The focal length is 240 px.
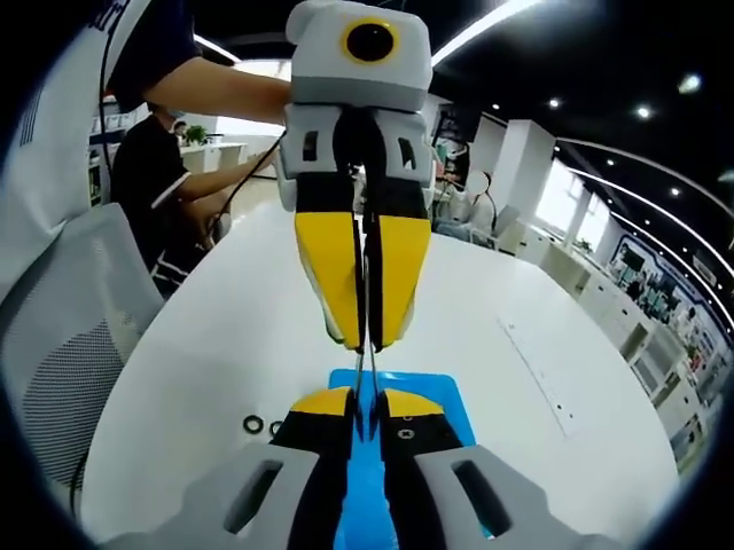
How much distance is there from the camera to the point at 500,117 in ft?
10.893

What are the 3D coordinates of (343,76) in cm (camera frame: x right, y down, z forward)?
(-1.3, -10.9, 9.5)

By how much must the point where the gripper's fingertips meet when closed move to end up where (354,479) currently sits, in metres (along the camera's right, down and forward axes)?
(-0.016, 0.107, 0.028)

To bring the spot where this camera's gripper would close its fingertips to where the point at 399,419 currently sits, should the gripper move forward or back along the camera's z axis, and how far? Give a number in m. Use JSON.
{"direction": "back", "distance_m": 0.046}

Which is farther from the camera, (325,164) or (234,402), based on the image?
(234,402)

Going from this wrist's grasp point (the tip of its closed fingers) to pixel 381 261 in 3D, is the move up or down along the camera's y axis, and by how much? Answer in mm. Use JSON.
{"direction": "up", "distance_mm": 68}

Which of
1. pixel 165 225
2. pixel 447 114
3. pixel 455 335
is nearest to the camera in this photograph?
pixel 455 335

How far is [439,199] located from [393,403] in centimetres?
241.3

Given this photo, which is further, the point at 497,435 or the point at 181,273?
the point at 181,273

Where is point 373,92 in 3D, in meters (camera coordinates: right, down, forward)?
(0.003, -0.105, 0.106)

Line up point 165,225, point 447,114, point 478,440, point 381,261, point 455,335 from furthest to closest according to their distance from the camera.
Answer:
point 447,114 → point 165,225 → point 455,335 → point 478,440 → point 381,261

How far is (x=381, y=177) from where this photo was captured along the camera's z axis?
97 mm

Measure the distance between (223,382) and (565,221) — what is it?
19.535 ft

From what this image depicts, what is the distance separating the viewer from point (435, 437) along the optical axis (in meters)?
0.066

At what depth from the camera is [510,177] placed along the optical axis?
3.267 m

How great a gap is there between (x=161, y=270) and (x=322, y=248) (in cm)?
86.5

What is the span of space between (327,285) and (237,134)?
4941mm

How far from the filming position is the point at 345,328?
77 millimetres

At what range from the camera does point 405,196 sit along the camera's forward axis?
9.5cm

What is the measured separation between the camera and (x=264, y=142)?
3.628 meters

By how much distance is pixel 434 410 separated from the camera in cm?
8.2

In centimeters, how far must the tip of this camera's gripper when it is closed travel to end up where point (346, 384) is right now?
7.7

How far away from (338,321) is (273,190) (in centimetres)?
399.5

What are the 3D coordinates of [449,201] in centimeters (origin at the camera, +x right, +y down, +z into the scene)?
(80.1, -79.2, 224.7)

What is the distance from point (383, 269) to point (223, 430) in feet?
0.677

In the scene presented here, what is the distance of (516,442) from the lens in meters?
0.206
